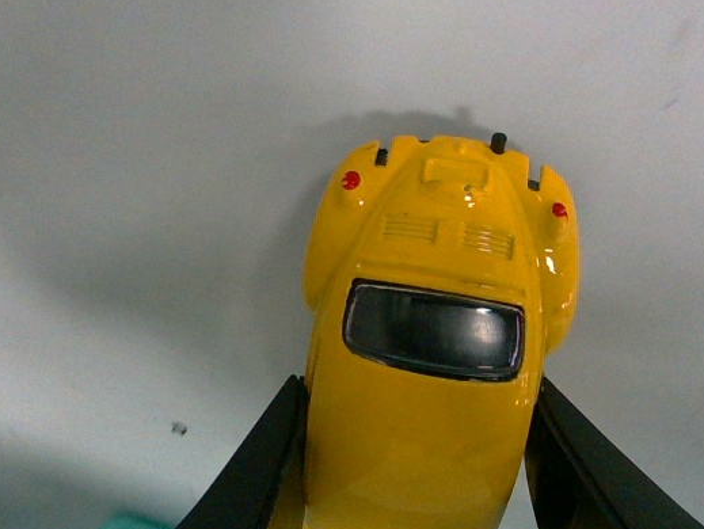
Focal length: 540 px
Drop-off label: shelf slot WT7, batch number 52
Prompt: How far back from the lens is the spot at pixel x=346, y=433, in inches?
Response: 3.1 inches

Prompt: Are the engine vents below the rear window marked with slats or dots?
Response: Slats

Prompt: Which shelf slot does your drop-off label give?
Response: Slot WT7

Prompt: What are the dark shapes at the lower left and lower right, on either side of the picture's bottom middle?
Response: They are the black fingers of my gripper.

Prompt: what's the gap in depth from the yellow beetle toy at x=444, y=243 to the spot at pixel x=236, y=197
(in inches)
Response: 1.4 inches

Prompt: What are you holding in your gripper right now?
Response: I'm holding a yellow toy car between my two black fingers.

